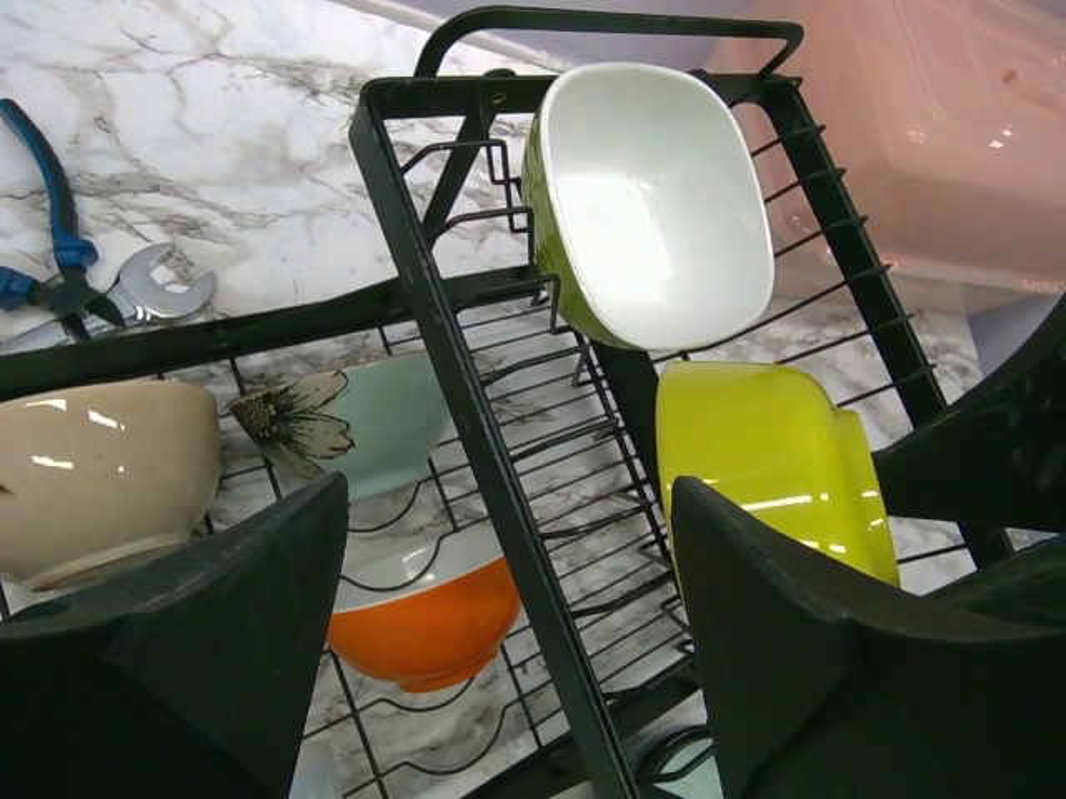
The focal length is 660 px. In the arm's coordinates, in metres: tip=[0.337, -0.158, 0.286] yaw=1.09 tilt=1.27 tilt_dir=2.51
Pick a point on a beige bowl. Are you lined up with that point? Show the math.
Beige bowl: at (109, 466)
Where the gripper would land if lowered vertically: (322, 591)
Error right in the picture ≈ -0.102 m
Error up in the picture ≈ 0.034 m
Picture right, in the arm's axes = (cos(yaw), sin(yaw)) = (cos(1.09), sin(1.09)) = (0.462, 0.887)
Picture up, in the arm's axes = (-sin(yaw), cos(yaw)) = (-0.887, 0.462)
Move = error right × picture right + error up × picture up = -0.102 × (0.462, 0.887) + 0.034 × (-0.887, 0.462) = (-0.077, -0.075) m
New position = tip + move = (0.337, -0.158) + (-0.077, -0.075) = (0.260, -0.233) m
Length of the move = √((-0.077)² + (-0.075)²) = 0.107 m
Lined up (within 0.02 m)? 0.107 ≥ 0.02, so no
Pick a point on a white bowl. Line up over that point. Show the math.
White bowl: at (638, 173)
Where the gripper would land if lowered vertically: (322, 591)
Error right in the picture ≈ 0.071 m
Error up in the picture ≈ 0.145 m
Picture right, in the arm's axes = (cos(yaw), sin(yaw)) = (cos(1.09), sin(1.09)) = (0.462, 0.887)
Picture up, in the arm's axes = (-sin(yaw), cos(yaw)) = (-0.887, 0.462)
Move = error right × picture right + error up × picture up = 0.071 × (0.462, 0.887) + 0.145 × (-0.887, 0.462) = (-0.096, 0.130) m
New position = tip + move = (0.337, -0.158) + (-0.096, 0.130) = (0.241, -0.028) m
Length of the move = √((-0.096)² + 0.130²) = 0.162 m
Lined up to begin with (within 0.02 m)? 0.162 ≥ 0.02, so no
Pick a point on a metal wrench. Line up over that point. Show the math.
Metal wrench: at (142, 300)
Where the gripper would land if lowered vertically: (322, 591)
Error right in the picture ≈ -0.120 m
Error up in the picture ≈ 0.156 m
Picture right, in the arm's axes = (cos(yaw), sin(yaw)) = (cos(1.09), sin(1.09)) = (0.462, 0.887)
Picture up, in the arm's axes = (-sin(yaw), cos(yaw)) = (-0.887, 0.462)
Move = error right × picture right + error up × picture up = -0.120 × (0.462, 0.887) + 0.156 × (-0.887, 0.462) = (-0.194, -0.034) m
New position = tip + move = (0.337, -0.158) + (-0.194, -0.034) = (0.143, -0.192) m
Length of the move = √((-0.194)² + (-0.034)²) = 0.197 m
Lined up to begin with (within 0.02 m)? 0.197 ≥ 0.02, so no
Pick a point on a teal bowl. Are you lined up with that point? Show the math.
Teal bowl: at (368, 423)
Where the gripper would land if lowered vertically: (322, 591)
Error right in the picture ≈ -0.004 m
Error up in the picture ≈ 0.066 m
Picture right, in the arm's axes = (cos(yaw), sin(yaw)) = (cos(1.09), sin(1.09)) = (0.462, 0.887)
Picture up, in the arm's axes = (-sin(yaw), cos(yaw)) = (-0.887, 0.462)
Move = error right × picture right + error up × picture up = -0.004 × (0.462, 0.887) + 0.066 × (-0.887, 0.462) = (-0.060, 0.027) m
New position = tip + move = (0.337, -0.158) + (-0.060, 0.027) = (0.277, -0.131) m
Length of the move = √((-0.060)² + 0.027²) = 0.066 m
Lined up (within 0.02 m)? 0.066 ≥ 0.02, so no
